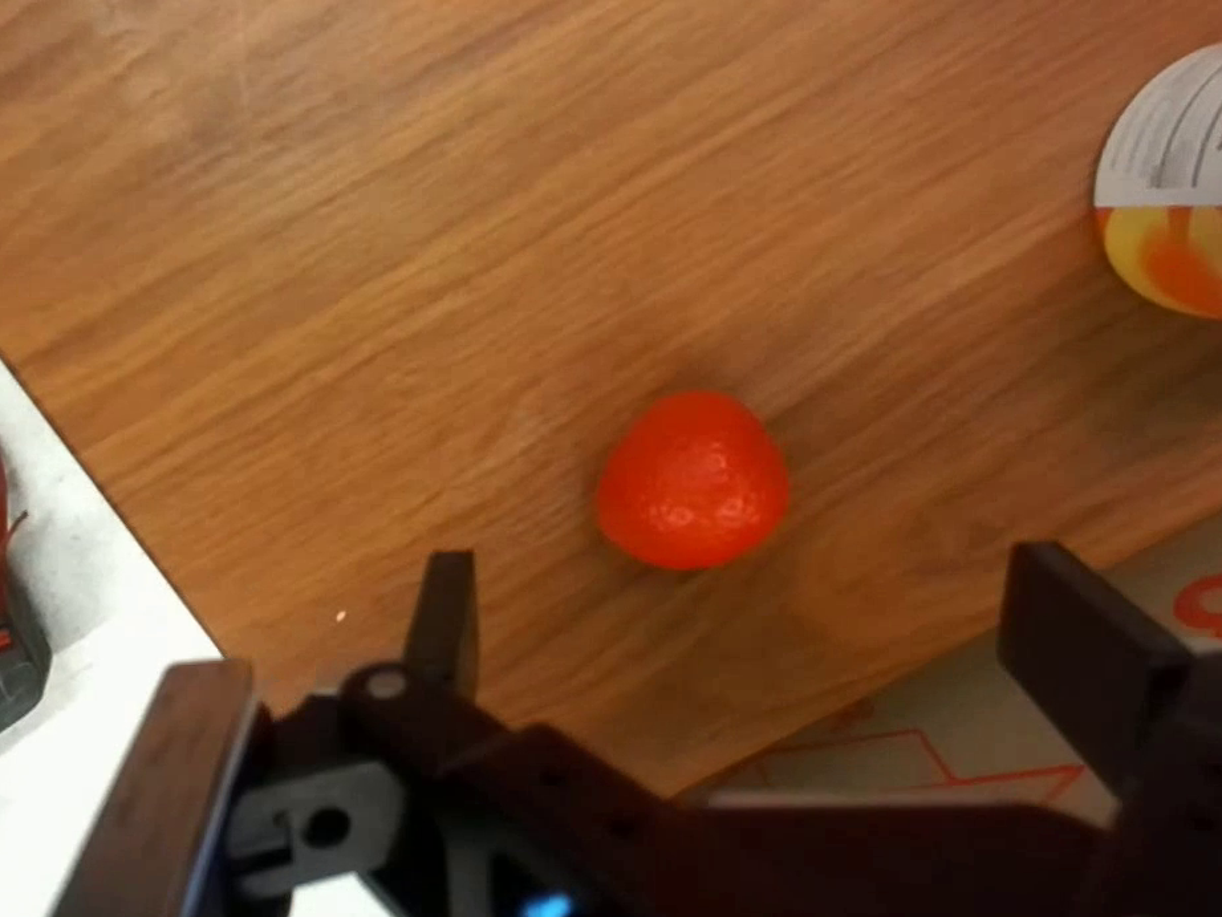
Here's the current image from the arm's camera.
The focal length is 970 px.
Give me the width of the ball at (694, 481), please. -> About 4.2 cm.
